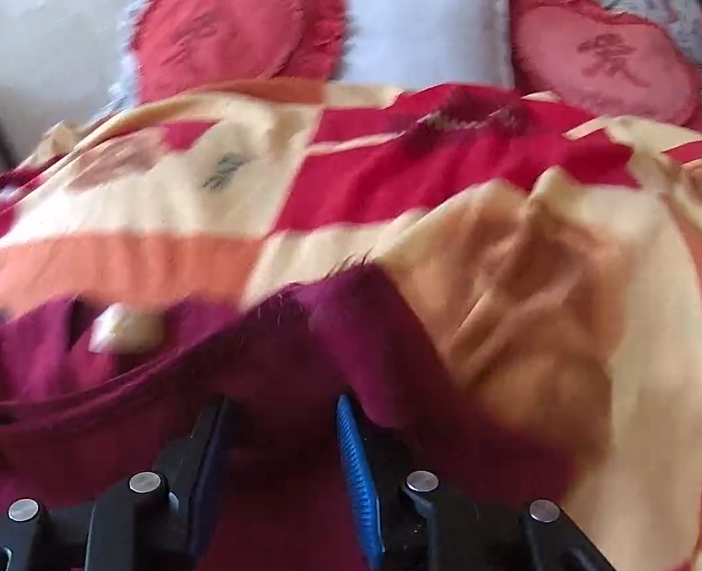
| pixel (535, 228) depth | 20.1 centimeters |
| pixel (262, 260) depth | 22.8 centimeters |
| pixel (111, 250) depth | 25.2 centimeters |
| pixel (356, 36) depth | 54.9 centimeters |
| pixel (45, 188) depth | 35.2 centimeters |
